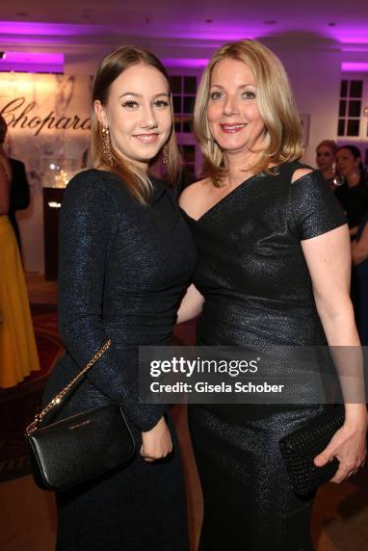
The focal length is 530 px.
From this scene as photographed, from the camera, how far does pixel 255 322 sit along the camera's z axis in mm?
1523

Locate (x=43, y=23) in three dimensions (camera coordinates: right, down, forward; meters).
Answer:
(-2.08, -3.73, 7.89)

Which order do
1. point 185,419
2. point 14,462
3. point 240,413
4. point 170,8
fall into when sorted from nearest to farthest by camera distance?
point 240,413
point 14,462
point 185,419
point 170,8

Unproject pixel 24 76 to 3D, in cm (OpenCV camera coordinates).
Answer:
(-244, -305, 817)

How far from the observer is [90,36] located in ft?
27.3

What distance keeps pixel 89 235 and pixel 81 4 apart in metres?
6.64

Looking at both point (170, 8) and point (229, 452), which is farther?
point (170, 8)

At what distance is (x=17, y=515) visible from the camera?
2.55 metres

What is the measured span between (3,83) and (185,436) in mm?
6793

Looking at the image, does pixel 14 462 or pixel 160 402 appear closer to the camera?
pixel 160 402

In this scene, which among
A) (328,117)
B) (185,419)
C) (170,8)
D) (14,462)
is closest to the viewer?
(14,462)

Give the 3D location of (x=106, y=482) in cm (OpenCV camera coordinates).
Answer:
(-21, 57, 147)

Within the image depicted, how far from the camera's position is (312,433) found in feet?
4.62

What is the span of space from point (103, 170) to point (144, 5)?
6309 mm

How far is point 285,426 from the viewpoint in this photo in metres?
1.52

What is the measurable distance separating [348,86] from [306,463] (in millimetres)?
9191

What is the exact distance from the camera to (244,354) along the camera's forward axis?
5.09 ft

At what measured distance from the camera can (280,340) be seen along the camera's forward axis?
1.51m

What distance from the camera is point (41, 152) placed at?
844cm

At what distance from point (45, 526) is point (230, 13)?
6769 mm

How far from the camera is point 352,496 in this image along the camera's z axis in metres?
2.76

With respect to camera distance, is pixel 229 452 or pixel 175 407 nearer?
pixel 229 452

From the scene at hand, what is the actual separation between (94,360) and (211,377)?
1.49 ft
